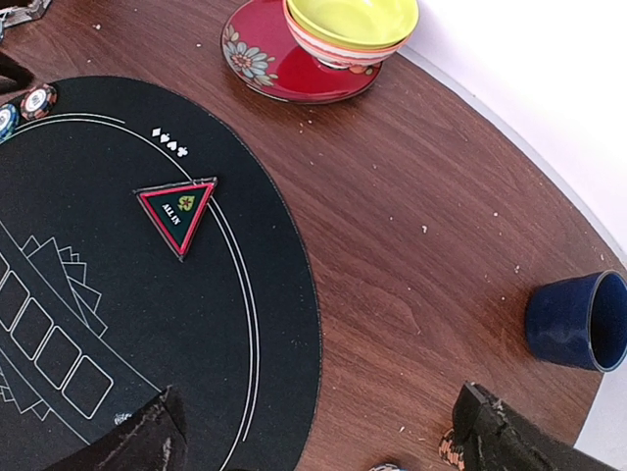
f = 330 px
The lateral correction needed for the red saucer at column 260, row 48 is to the left.
Measured along the approach axis, the fingertips are short of the dark blue mug by 10 cm.
Ignoring sideways offset, the yellow-green bowl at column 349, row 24 is ahead of the fingertips along the approach axis by 25 cm.
Getting the TCP in line with the red-edged triangle marker takes 11 cm left and 1 cm up.
The range from the camera to the red saucer is 28 cm.
